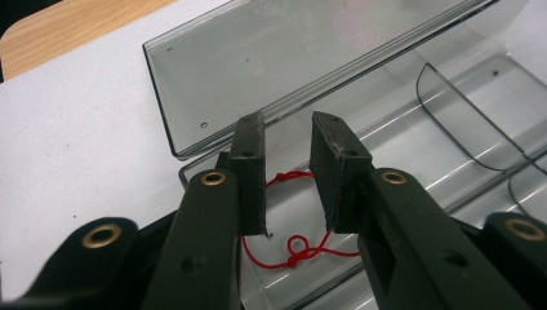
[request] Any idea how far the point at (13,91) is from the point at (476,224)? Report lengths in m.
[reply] They're about 0.287 meters apart.
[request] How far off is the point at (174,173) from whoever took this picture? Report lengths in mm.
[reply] The point at (174,173) sits about 153 millimeters away.
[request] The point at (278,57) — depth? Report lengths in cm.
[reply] The point at (278,57) sits about 17.5 centimeters away.
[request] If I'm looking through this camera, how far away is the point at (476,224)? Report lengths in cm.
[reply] Close to 12.3 centimeters.
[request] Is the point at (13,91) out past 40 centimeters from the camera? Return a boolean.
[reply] False
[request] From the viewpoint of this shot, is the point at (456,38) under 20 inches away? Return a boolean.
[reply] True
